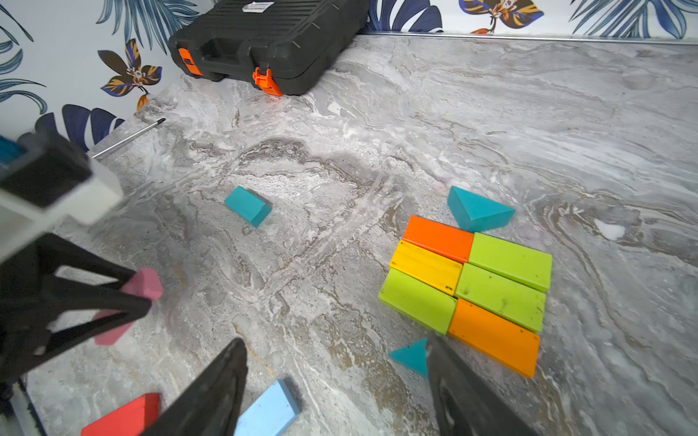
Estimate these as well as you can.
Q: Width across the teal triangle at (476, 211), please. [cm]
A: approx. 3.4 cm
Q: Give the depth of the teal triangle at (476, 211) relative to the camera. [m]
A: approx. 0.231 m
